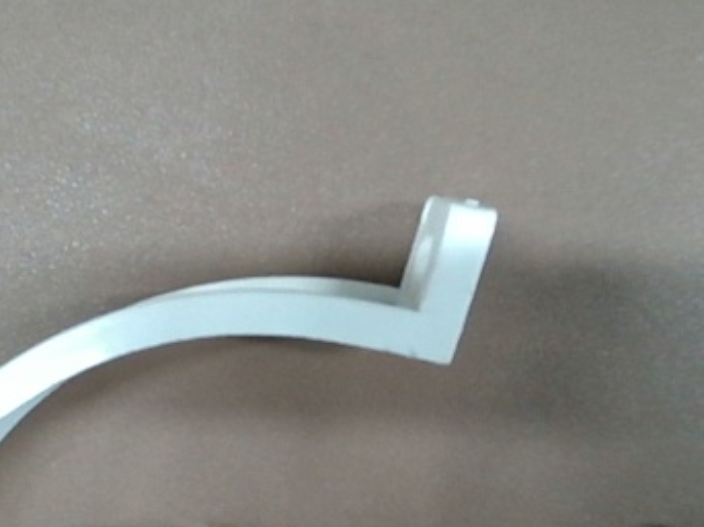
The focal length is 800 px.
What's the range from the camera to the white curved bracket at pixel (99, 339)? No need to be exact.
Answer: Estimated at 12 cm.
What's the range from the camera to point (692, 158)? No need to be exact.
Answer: Estimated at 16 cm.
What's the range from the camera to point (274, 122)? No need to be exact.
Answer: Estimated at 15 cm.
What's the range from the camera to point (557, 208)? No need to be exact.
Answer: Estimated at 15 cm.
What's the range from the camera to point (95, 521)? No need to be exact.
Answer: Estimated at 15 cm.
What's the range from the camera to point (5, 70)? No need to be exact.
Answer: Estimated at 15 cm.
